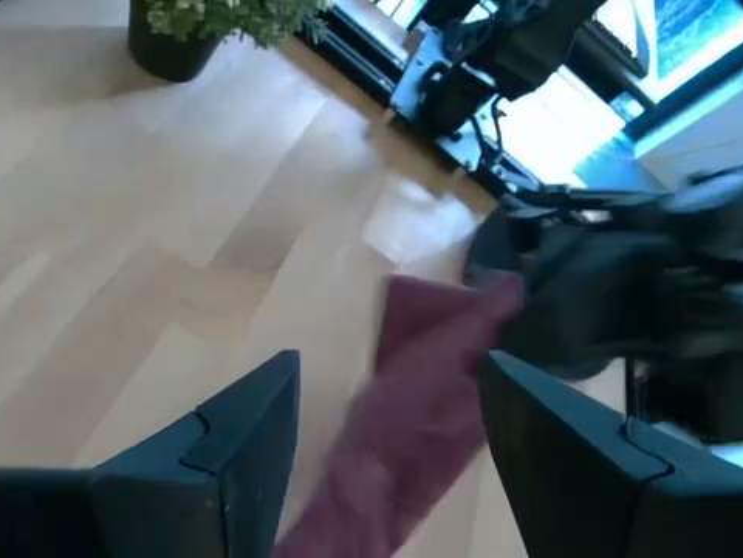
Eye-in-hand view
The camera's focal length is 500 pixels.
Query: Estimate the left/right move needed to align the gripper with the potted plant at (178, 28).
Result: About 0.109 m left.
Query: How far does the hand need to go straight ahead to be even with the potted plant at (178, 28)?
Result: 0.255 m forward.
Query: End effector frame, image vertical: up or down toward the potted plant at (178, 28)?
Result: It has to go up to point at the potted plant at (178, 28).
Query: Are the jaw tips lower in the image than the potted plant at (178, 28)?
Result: Yes.
